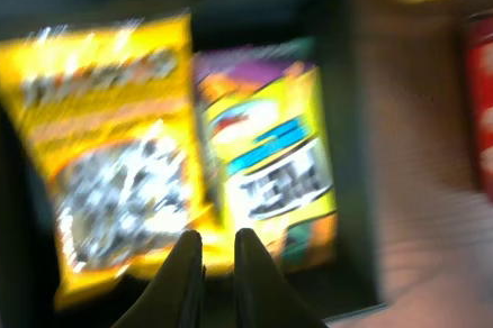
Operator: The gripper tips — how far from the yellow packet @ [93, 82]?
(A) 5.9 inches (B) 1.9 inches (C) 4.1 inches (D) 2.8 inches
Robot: A
